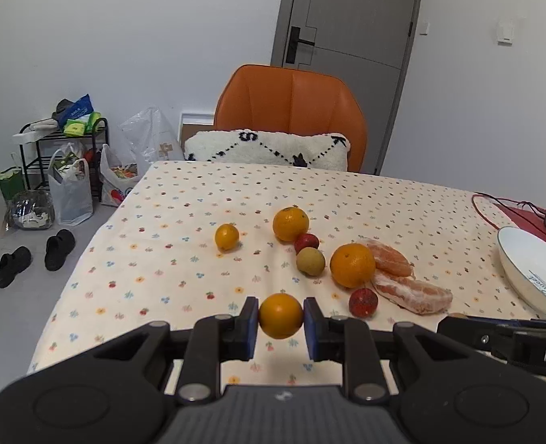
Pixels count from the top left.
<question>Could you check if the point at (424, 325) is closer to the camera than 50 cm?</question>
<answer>yes</answer>
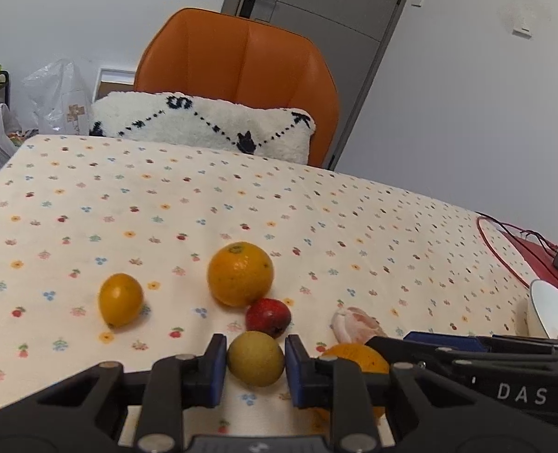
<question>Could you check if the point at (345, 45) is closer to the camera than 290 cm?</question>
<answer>yes</answer>
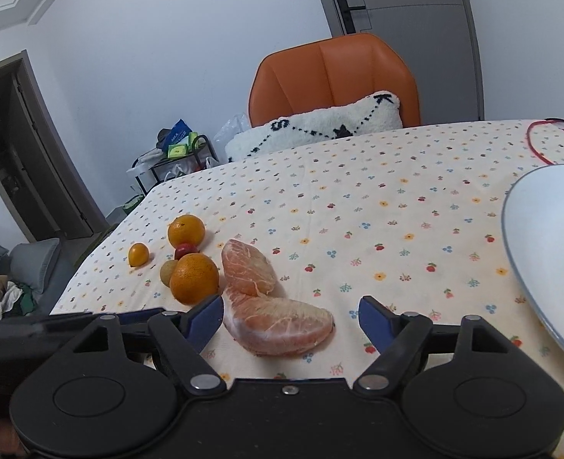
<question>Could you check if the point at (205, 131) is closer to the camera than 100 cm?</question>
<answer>no</answer>
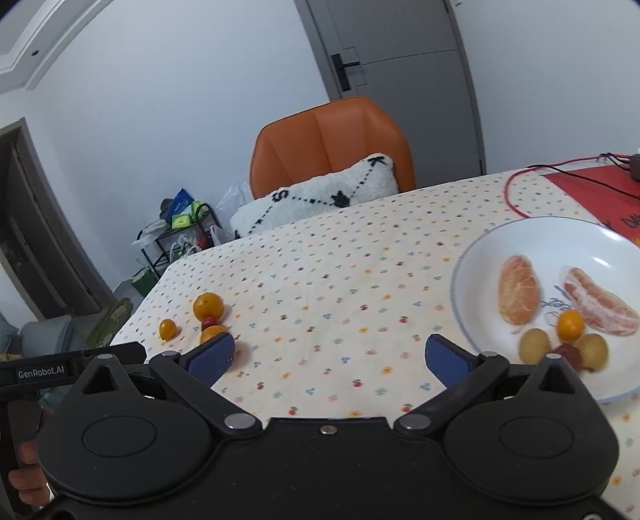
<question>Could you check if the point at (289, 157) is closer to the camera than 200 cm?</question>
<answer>yes</answer>
